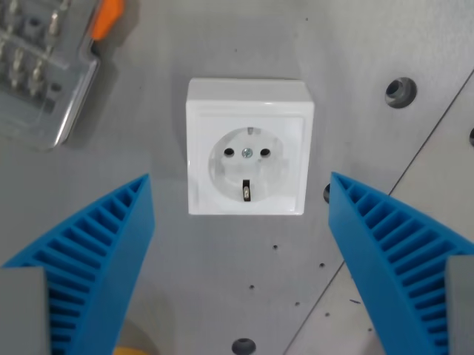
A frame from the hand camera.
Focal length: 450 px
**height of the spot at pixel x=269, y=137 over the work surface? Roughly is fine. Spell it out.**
Forty millimetres.

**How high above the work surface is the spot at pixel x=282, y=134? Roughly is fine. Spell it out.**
Fifty millimetres.

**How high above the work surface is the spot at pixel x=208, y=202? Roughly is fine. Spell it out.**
Fifty-one millimetres.

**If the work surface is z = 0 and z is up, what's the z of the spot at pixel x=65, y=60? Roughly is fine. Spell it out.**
Sixteen millimetres.

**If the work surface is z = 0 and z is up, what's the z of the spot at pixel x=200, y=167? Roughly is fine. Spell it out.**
Fifty millimetres.

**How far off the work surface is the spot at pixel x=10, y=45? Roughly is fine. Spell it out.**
Seventeen millimetres.

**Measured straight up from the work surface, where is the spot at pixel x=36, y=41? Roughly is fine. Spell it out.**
Seventeen millimetres.

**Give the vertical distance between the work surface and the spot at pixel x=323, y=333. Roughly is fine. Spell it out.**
Zero millimetres.

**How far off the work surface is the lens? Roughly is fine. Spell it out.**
Two hundred fifty-four millimetres.

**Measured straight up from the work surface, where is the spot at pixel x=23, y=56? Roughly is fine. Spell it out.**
Sixteen millimetres.

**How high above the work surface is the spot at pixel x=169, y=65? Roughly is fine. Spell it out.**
Zero millimetres.

